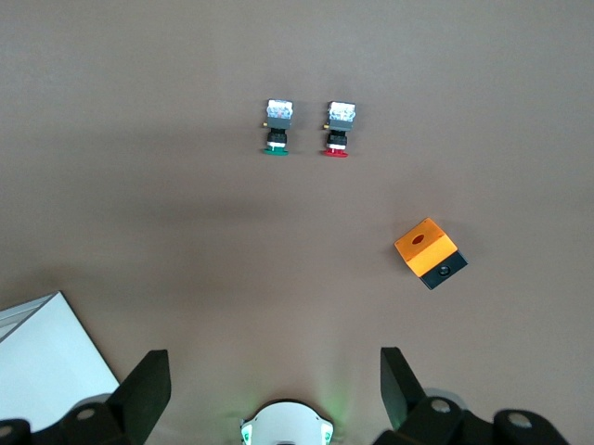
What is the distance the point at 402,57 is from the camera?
0.506m

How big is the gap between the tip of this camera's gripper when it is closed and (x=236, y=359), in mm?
581

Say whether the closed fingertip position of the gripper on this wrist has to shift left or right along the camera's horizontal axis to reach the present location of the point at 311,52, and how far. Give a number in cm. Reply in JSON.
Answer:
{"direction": "right", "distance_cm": 2.8}

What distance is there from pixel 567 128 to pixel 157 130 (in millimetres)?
624

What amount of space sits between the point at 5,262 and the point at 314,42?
0.631 metres

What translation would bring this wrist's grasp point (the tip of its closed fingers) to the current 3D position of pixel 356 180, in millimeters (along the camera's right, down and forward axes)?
(102, -129, 406)

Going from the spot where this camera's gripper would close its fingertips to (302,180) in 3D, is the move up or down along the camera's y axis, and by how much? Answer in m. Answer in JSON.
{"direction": "up", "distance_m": 0.129}

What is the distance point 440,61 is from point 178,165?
1.369 feet

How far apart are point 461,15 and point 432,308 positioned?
474mm

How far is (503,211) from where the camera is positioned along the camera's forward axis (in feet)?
1.940

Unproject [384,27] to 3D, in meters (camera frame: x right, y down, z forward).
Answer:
(0.118, -0.272, 0.492)

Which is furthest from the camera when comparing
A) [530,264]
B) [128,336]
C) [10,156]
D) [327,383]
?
[327,383]

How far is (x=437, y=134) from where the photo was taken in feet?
1.790

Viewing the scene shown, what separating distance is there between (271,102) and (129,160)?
0.794 ft

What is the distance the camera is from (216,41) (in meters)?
0.497

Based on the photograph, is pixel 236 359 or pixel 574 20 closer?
pixel 574 20

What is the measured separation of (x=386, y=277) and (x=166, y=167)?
0.412 metres

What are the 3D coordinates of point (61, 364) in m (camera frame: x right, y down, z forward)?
(-0.389, 0.231, 0.582)

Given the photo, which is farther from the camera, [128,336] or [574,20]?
[128,336]

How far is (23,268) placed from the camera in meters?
0.619

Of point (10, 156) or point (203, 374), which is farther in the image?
point (203, 374)

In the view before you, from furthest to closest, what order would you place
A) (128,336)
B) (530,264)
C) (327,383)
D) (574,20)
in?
(327,383)
(128,336)
(530,264)
(574,20)

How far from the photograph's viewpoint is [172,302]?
2.125 ft

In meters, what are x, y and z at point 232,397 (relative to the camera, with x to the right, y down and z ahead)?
(-0.137, 0.356, 0.732)

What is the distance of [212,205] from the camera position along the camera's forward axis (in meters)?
0.583

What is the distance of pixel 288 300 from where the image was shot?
0.649 m

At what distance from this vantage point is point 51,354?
1.865ft
